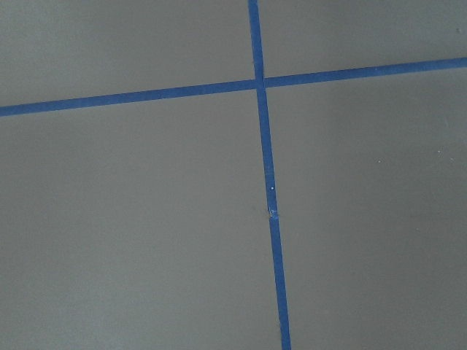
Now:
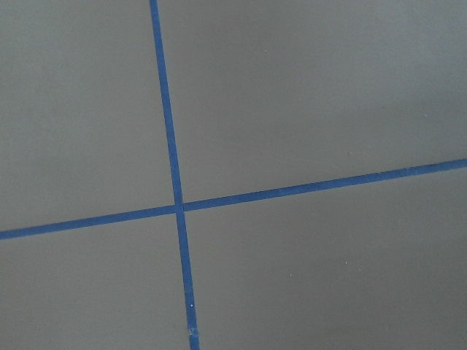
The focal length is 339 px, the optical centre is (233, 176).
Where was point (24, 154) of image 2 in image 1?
[77, 11]
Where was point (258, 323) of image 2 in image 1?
[340, 208]
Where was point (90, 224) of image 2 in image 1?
[160, 97]
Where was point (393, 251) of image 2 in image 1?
out of view
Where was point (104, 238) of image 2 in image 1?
[176, 113]
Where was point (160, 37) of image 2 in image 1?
out of view
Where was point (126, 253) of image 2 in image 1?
[201, 130]
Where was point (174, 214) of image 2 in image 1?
[255, 90]
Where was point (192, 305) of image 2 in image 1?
[272, 187]
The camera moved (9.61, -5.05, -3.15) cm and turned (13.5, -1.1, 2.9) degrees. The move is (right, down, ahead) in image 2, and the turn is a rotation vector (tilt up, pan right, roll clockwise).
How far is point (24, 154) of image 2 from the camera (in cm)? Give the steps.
Match in image 1: (77, 11)
Lens distortion: small
With the camera's turn undone = (77, 11) rotated by (-13.5, 1.1, -2.9) degrees = (91, 109)
Disparity in x = 91 - 24 = 67 px
Pixels from centre = 91 - 233 = -142 px
Depth = (focal length * move right - pixels from centre * move ahead) / disparity = (339 * 9.61 - (-142) * (-3.15)) / 67 = (3257.79 - 447.3) / 67 = 2810.49 / 67 = 41.9 cm
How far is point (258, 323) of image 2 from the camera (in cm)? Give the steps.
Match in image 1: (340, 208)
Lens distortion: small
With the camera's turn undone = (340, 208) rotated by (-13.5, 1.1, -2.9) degrees = (357, 286)
Disparity in x = 357 - 258 = 99 px
Pixels from centre = 357 - 233 = 124 px
Depth = (focal length * move right - pixels from centre * move ahead) / disparity = (339 * 9.61 - 124 * (-3.15)) / 99 = (3257.79 - (-390.6)) / 99 = 3648.39 / 99 = 36.9 cm
